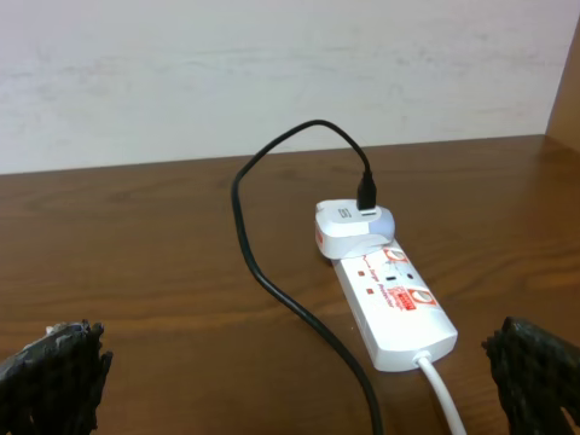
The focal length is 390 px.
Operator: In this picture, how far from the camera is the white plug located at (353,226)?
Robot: About 34.1 cm.
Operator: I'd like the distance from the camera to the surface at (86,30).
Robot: About 49.6 cm.
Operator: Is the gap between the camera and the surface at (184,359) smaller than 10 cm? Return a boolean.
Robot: False
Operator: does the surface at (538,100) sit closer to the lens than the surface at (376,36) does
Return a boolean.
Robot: False
